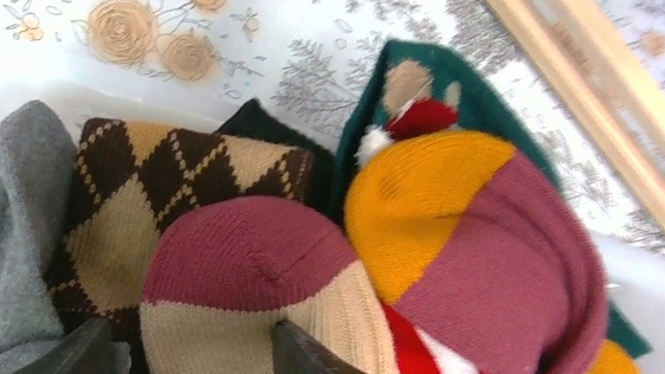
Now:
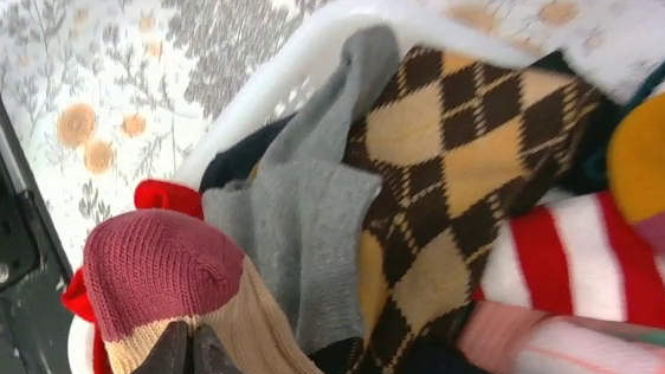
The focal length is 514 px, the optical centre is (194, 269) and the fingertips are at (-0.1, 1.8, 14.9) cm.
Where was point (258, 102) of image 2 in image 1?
out of view
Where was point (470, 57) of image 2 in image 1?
[159, 125]
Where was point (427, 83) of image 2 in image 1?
[124, 177]
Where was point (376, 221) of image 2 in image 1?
out of view
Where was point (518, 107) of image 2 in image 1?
[237, 189]
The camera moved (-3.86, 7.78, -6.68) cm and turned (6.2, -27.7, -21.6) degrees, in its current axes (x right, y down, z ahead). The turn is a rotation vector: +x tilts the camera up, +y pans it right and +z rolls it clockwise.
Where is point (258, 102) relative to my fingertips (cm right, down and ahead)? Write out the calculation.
Match in image 1: out of view, so can't triangulate
Depth ~ 27.2 cm
Right of the camera = (x - centre x) * depth / focal length = (258 - 194) * 27.2 / 514 = 3.4 cm
Down from the camera = (y - centre y) * depth / focal length = (102 - 269) * 27.2 / 514 = -8.8 cm
Offset = (right, down, depth) - fingertips = (3.4, -8.8, 27.2) - (-0.1, 1.8, 14.9) = (3.5, -10.6, 12.3) cm
Is that point where the fingertips would close? no
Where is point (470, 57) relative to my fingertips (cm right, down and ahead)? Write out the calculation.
Match in image 1: (159, 125)
Lens distortion: small
Without the rotation = (159, 125) rotated by (-6.2, 27.7, 21.6) degrees = (465, 217)
Shift in y = 217 - 57 = 160 px
Pixels from centre = 217 - 269 = -52 px
Depth = (focal length * move down - pixels from centre * move ahead) / shift = (514 * 7.78 - (-52) * (-6.68)) / 160 = (3998.92 - 347.36) / 160 = 3651.56 / 160 = 22.8 cm
Right of the camera ~ 12.4 cm
Down from the camera ~ -9.6 cm
Offset = (right, down, depth) - fingertips = (12.4, -9.6, 22.8) - (-0.1, 1.8, 14.9) = (12.5, -11.4, 7.9) cm
Is that point where the fingertips would close? no
